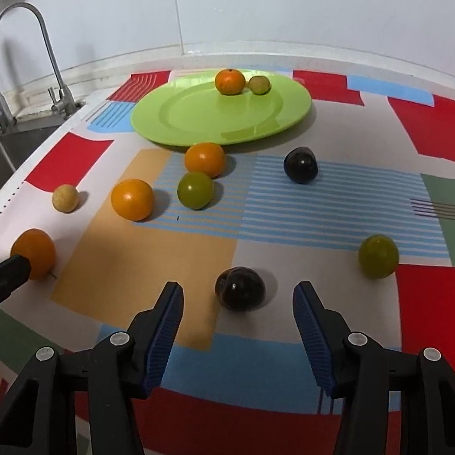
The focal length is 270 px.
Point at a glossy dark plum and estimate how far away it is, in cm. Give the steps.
Location: (239, 288)
Endpoints: (216, 295), (263, 282)
Size in the image = √((263 − 216)² + (295 − 282)²) = 49 px
True size ≈ 2.6 cm
Depth = focal length × true size / size in the image = 270 × 2.6 / 49 = 14.3 cm
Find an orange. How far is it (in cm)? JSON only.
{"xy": [35, 245], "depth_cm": 14.9}
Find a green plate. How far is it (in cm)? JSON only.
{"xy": [184, 112], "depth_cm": 30.6}
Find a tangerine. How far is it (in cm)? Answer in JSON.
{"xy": [230, 82], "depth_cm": 31.5}
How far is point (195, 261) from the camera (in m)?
0.17
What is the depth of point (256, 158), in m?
0.24
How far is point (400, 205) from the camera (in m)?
0.19
